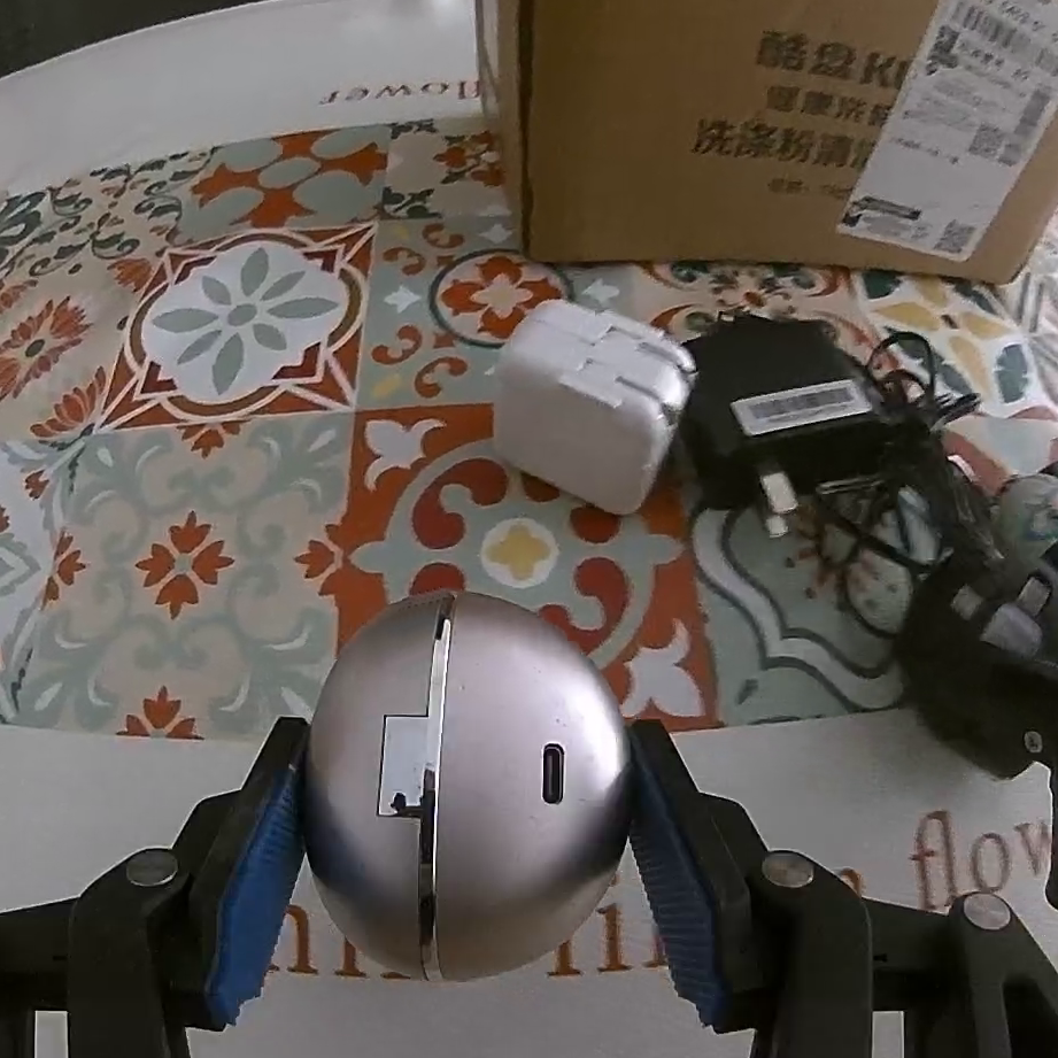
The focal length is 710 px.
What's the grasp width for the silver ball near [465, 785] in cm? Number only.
5

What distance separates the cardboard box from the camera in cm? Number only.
15

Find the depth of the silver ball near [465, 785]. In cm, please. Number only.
9

